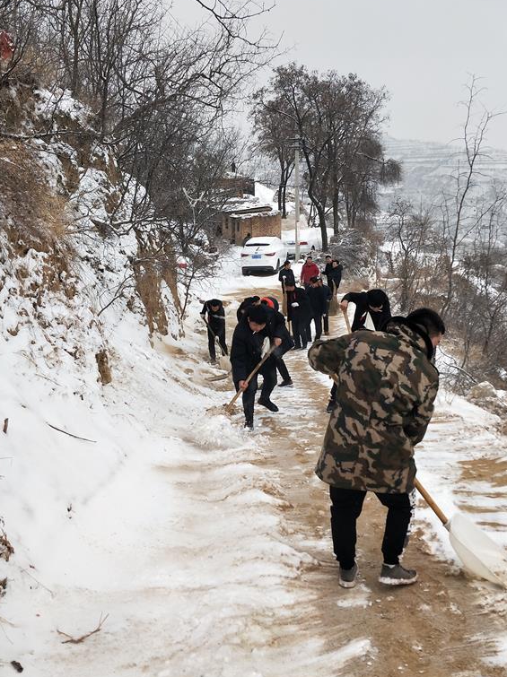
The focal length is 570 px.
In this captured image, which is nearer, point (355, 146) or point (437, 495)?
point (437, 495)

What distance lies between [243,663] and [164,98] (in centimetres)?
791

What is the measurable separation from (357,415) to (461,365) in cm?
1233

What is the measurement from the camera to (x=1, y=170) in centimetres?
553

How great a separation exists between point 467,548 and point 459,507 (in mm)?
1030

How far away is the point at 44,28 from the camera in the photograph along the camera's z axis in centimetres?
1021

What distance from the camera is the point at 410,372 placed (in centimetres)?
313

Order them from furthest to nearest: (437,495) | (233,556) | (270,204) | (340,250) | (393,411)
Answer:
(270,204) > (340,250) > (437,495) > (233,556) > (393,411)

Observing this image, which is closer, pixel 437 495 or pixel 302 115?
pixel 437 495

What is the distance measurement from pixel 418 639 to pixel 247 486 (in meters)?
2.19

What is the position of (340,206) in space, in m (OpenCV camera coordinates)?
(9.23, -14.00, 60.57)

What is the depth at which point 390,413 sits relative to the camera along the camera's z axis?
3173mm

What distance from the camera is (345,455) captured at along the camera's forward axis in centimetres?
325

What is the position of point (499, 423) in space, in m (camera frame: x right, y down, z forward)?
(3.03, 1.05, 7.05)

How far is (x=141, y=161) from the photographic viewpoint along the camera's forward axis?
35.5ft

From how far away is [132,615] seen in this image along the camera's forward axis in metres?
3.20

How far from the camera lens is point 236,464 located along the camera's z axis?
5.58 metres

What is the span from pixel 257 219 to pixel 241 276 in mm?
16010

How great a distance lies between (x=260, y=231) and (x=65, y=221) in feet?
115

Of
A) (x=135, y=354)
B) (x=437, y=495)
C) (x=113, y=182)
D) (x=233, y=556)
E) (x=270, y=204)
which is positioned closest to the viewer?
(x=233, y=556)

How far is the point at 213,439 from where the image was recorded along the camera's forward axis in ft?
20.0

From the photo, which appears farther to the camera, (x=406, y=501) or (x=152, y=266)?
(x=152, y=266)

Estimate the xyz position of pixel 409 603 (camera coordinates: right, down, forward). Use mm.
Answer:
(902, 1533, 3334)
